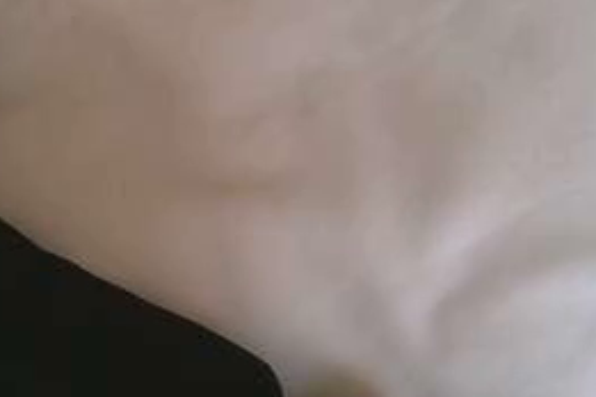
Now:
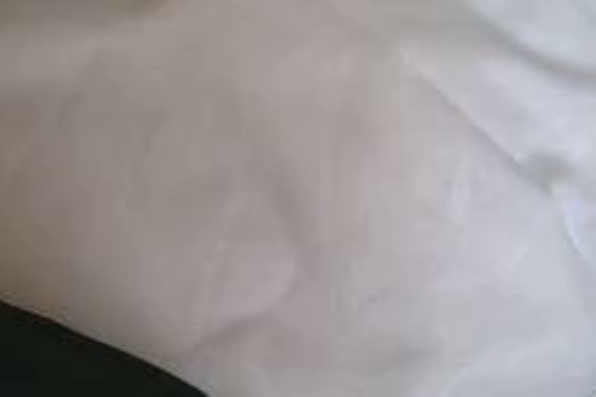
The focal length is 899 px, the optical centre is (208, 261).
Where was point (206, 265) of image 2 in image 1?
out of view
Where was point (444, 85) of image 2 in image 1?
out of view
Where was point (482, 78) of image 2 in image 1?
out of view
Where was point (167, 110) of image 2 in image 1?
out of view
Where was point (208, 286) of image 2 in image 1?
out of view
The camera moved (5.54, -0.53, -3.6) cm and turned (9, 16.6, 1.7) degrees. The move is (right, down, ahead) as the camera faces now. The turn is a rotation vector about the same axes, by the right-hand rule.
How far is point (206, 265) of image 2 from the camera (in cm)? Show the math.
In image 1: out of view, so can't triangulate
Depth ≈ 27.2 cm
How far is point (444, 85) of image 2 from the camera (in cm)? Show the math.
In image 1: out of view, so can't triangulate
Depth ≈ 29.5 cm
